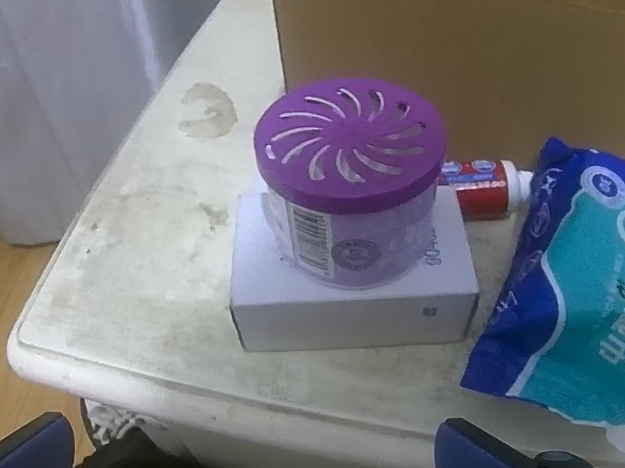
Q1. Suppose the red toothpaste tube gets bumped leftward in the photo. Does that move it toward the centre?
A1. yes

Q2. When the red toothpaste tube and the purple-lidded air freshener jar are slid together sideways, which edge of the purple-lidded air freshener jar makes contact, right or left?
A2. right

